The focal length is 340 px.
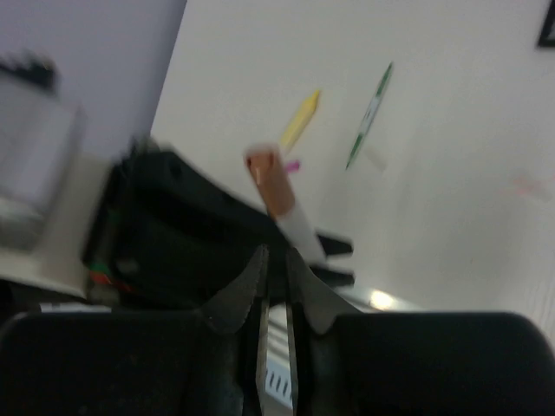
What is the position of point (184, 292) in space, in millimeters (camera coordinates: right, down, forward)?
(-39, 32, 135)

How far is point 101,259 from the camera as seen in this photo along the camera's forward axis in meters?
0.114

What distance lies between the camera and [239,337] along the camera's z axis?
6.2 cm

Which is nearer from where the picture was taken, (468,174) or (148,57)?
(468,174)

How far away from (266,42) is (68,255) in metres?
0.502

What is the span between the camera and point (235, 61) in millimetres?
566

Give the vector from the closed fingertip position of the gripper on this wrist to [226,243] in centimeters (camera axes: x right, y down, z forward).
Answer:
(-2.4, -0.4, 1.4)

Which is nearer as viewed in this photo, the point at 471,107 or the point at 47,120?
the point at 47,120

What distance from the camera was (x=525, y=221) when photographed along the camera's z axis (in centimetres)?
31.3

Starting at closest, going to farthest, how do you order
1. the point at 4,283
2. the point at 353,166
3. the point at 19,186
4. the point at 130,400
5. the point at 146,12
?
the point at 130,400 → the point at 19,186 → the point at 4,283 → the point at 353,166 → the point at 146,12

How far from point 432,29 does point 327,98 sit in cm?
14.3

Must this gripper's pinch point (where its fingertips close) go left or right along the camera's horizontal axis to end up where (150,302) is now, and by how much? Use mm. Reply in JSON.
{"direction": "left", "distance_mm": 53}

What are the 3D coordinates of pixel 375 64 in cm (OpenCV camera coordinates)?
(11.8, -18.4, 42.2)

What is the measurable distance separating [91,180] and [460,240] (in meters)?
0.332

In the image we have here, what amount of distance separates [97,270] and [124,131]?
0.641 metres

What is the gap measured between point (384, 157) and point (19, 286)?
1.167 ft

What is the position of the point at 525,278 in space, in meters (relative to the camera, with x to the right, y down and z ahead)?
(0.223, 0.061, 0.306)

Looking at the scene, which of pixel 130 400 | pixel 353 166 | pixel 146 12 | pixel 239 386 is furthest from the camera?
pixel 146 12

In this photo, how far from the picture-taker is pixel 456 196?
34.8 centimetres

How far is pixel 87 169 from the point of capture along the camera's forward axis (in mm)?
130

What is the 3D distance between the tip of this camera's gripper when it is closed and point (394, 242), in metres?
0.261

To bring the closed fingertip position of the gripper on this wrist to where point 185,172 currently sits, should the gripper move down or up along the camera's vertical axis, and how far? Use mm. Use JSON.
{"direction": "up", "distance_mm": 36}

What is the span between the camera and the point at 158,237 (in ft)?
0.419

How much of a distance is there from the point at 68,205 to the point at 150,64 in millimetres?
673

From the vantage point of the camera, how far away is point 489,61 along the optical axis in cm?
35.0

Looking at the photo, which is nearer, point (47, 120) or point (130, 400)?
point (130, 400)

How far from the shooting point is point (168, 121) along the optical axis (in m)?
0.645
